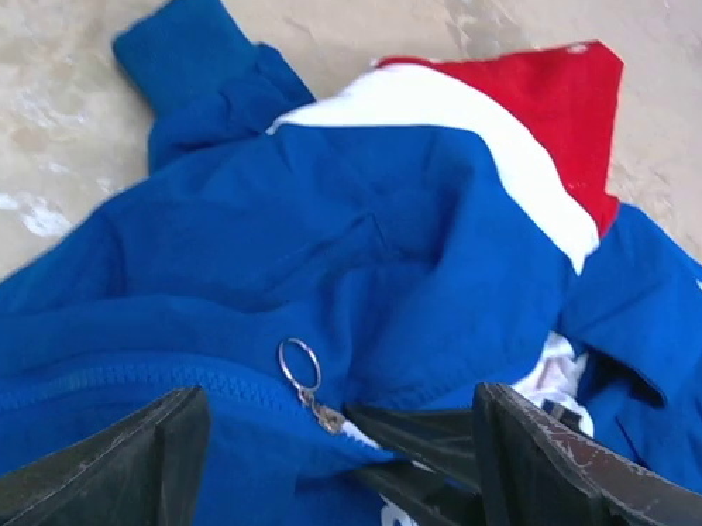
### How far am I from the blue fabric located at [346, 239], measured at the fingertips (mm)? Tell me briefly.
114mm away.

